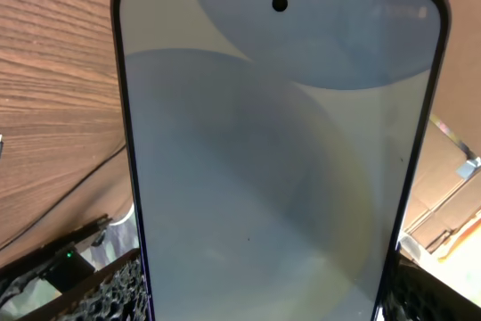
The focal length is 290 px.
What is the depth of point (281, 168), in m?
0.08
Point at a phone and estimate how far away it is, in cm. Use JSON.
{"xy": [269, 169], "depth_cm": 7.6}
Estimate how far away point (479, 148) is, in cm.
84.1
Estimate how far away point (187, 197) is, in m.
0.08
